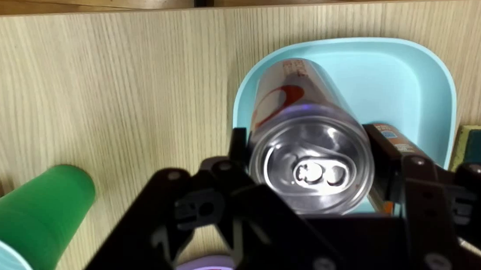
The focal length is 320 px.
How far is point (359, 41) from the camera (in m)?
0.248
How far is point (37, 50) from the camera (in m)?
0.289
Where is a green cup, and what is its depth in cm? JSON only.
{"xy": [19, 232], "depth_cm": 22.5}
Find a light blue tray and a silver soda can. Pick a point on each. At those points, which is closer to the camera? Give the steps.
Light blue tray: pixel (392, 78), depth ≈ 28.4 cm
Silver soda can: pixel (312, 159), depth ≈ 13.7 cm
Depths: 13.7 < 28.4
Closer to the camera: silver soda can
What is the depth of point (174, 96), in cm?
29.9
